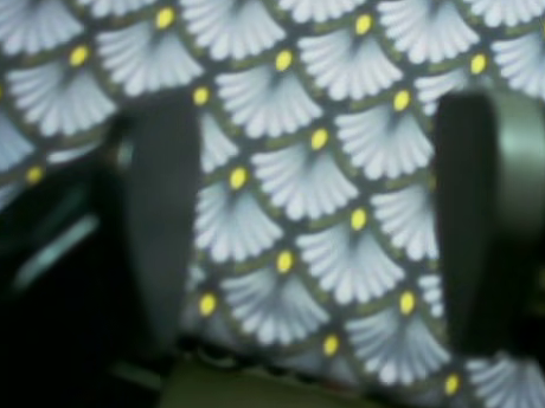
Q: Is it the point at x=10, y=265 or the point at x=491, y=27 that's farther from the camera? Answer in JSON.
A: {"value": "point at x=491, y=27"}
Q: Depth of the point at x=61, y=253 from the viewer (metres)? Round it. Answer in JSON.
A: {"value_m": 0.08}
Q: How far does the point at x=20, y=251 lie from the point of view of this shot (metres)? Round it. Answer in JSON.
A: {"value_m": 0.08}
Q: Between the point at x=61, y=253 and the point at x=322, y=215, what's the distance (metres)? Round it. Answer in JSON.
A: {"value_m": 0.13}
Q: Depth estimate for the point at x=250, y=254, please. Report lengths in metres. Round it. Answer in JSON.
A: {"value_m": 0.20}
